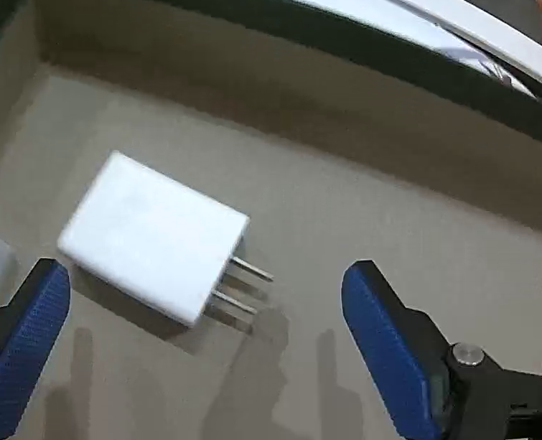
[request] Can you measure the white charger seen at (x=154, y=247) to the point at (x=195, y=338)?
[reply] 1.5 inches
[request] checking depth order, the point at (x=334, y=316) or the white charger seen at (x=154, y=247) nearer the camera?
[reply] the white charger seen at (x=154, y=247)
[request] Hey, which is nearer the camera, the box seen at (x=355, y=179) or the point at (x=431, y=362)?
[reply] the point at (x=431, y=362)
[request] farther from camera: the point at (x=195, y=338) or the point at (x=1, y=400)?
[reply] the point at (x=195, y=338)
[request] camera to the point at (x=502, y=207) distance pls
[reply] 7.2 inches
